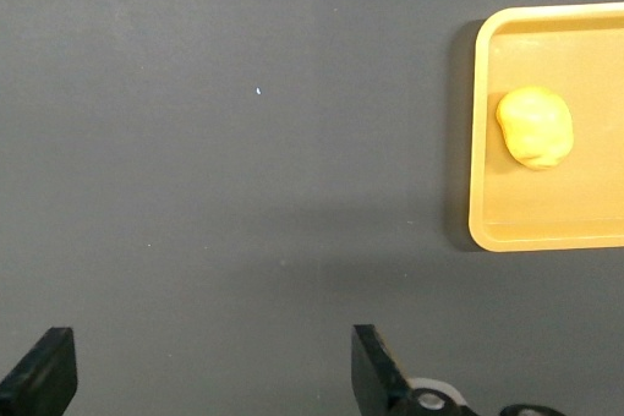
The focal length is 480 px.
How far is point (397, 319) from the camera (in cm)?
58.3
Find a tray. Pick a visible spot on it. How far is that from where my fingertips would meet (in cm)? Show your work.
Where the fingertips would meet: at (215, 357), depth ~ 16.4 cm
Tray: at (568, 49), depth ~ 51.6 cm
Ahead = object depth - fingertip depth = 51.6 - 16.4 = 35.2 cm
Right of the fingertips ~ 36.6 cm
Down from the fingertips ~ -20.3 cm
Total distance = sqrt(ahead**2 + right**2 + down**2) = sqrt(35.2**2 + 36.6**2 + (-20.3)**2) = 54.7 cm
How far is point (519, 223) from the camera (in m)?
0.553
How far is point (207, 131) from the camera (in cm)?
54.3
